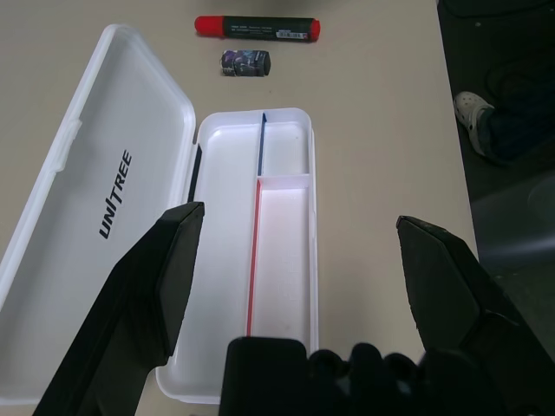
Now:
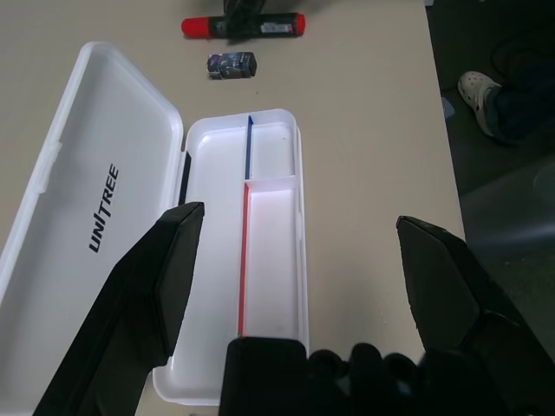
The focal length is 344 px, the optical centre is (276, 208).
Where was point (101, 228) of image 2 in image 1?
[111, 214]
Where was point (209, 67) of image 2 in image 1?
[223, 63]
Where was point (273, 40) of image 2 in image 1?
[288, 44]
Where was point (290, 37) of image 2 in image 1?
[305, 42]
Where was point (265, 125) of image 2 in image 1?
[279, 123]
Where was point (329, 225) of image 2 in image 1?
[341, 227]
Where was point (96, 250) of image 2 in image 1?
[106, 236]
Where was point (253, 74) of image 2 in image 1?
[267, 74]
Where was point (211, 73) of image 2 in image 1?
[224, 69]
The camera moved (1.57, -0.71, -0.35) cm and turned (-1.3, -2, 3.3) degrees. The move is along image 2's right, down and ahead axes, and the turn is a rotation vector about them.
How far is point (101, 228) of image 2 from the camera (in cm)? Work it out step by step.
Match in image 1: (111, 214)
Lens distortion: small
Corrected for the turn = (111, 214) rotated by (1.3, 2, -3.3) degrees = (126, 215)
Disparity in x = 126 − 101 = 25 px
Pixels from centre = 126 − 276 = -150 px
Depth = (focal length × move right − pixels from centre × move ahead) / disparity = (344 × 1.57 − (-150) × (-0.35)) / 25 = (540.08 − 52.5) / 25 = 487.58 / 25 = 19.5 cm
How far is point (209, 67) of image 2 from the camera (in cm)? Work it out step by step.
Match in image 1: (223, 63)
Lens distortion: small
Corrected for the turn = (223, 63) rotated by (1.3, 2, -3.3) degrees = (226, 57)
Disparity in x = 226 − 209 = 17 px
Pixels from centre = 226 − 276 = -50 px
Depth = (focal length × move right − pixels from centre × move ahead) / disparity = (344 × 1.57 − (-50) × (-0.35)) / 17 = (540.08 − 17.5) / 17 = 522.58 / 17 = 30.7 cm
